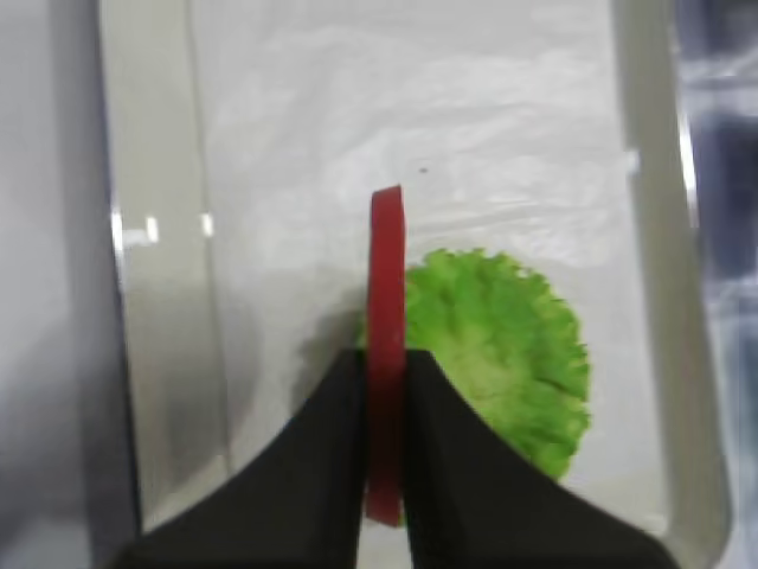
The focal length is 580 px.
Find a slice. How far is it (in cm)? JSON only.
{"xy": [385, 298], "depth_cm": 11.3}
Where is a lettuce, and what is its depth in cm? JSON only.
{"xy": [503, 349], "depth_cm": 24.8}
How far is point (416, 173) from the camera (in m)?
0.261
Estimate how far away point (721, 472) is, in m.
0.274
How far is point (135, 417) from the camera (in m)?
0.226
